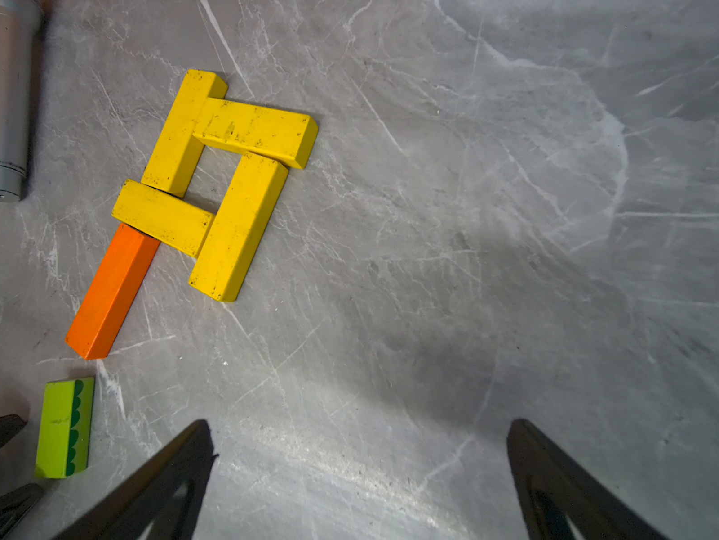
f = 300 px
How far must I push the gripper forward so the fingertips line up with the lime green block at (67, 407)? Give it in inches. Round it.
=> around 3 in
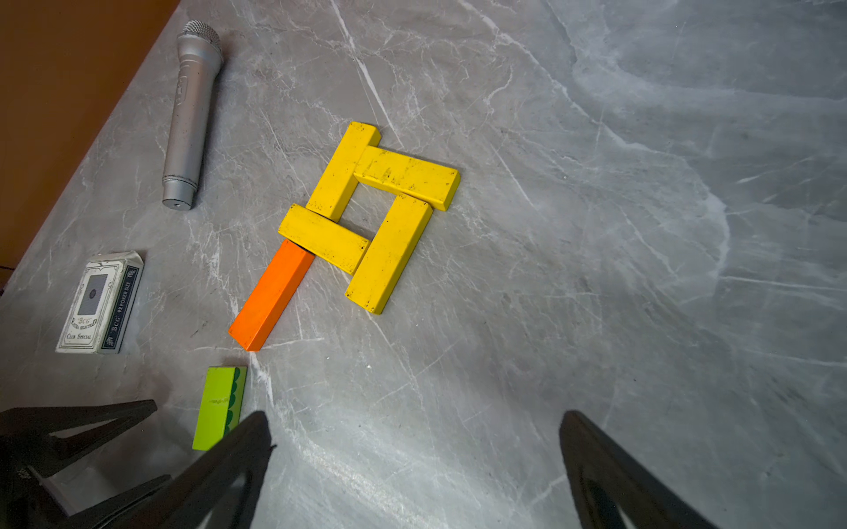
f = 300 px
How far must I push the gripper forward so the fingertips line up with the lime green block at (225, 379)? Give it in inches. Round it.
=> around 4 in
